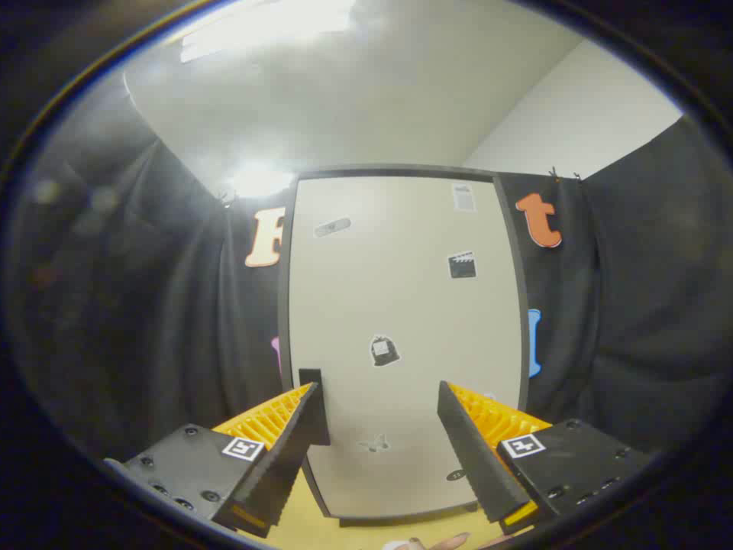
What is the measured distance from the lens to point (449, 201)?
393 millimetres

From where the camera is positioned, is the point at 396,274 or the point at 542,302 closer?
the point at 396,274

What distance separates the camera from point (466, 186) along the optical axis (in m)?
0.404

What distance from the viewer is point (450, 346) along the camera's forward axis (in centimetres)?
31.8

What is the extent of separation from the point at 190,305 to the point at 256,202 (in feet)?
2.635

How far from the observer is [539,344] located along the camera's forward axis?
2.507ft

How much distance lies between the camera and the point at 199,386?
710mm

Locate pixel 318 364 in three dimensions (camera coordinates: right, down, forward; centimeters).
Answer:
(-6.6, 13.7, 31.3)

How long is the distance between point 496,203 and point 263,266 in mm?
1024

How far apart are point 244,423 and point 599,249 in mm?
1215

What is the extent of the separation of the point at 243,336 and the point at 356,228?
0.849m

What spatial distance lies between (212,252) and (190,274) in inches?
8.73

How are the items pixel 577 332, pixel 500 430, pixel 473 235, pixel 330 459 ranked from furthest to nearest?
pixel 577 332, pixel 473 235, pixel 330 459, pixel 500 430

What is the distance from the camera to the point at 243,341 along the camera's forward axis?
93.6 cm

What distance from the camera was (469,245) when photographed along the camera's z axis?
1.201 feet

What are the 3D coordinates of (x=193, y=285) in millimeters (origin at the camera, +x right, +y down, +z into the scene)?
(-708, 39, 843)

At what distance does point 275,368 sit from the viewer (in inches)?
35.96

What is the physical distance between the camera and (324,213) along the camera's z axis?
38.8 centimetres

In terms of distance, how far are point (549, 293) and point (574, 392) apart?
20.95 inches

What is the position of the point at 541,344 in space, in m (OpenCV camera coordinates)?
(0.676, 0.304, 0.762)

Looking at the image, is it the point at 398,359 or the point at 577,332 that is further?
the point at 577,332

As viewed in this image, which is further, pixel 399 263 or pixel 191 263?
pixel 191 263

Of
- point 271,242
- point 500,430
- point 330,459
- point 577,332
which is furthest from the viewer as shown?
point 271,242
